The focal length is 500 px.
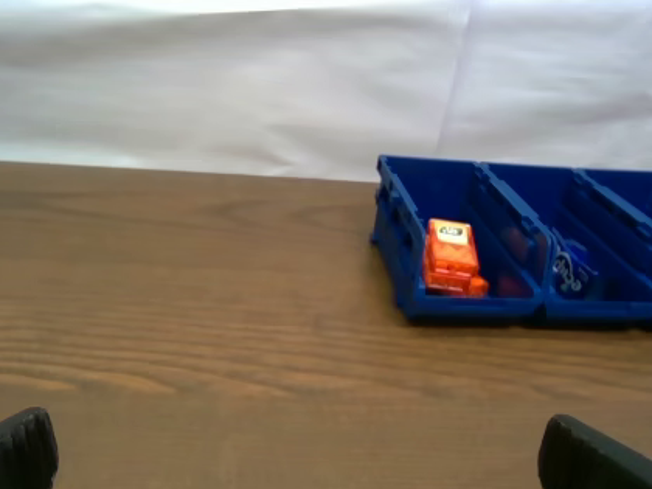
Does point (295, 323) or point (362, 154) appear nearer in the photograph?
point (295, 323)

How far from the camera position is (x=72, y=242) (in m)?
0.440

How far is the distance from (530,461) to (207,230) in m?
0.333

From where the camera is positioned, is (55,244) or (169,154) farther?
(169,154)

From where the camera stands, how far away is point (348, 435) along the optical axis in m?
0.301

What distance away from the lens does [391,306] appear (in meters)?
0.417

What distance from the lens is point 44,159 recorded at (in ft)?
1.892

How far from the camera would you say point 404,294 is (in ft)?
1.283

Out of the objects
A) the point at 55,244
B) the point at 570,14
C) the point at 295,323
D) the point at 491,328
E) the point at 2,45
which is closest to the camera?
the point at 295,323

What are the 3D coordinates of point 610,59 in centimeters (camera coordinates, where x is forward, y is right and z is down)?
(58.8, 31.6, -20.5)

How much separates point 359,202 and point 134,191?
0.826 feet

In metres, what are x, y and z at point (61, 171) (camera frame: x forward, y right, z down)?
(0.566, -0.309, -0.085)

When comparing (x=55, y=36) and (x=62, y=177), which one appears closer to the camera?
(x=55, y=36)

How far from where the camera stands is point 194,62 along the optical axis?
54.3 centimetres

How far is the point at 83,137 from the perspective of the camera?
570 mm

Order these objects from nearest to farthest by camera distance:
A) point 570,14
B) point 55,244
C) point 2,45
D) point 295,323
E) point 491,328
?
point 295,323 → point 491,328 → point 55,244 → point 2,45 → point 570,14

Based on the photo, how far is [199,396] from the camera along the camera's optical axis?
0.310m

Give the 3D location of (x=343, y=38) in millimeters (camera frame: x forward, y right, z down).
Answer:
(545, 18, -220)

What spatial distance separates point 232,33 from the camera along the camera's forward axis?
53.1 centimetres

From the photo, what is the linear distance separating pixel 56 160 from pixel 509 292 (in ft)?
1.693

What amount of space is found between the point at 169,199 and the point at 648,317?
45.0cm

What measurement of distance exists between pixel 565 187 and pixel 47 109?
0.560m

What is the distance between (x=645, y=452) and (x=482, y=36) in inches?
16.83
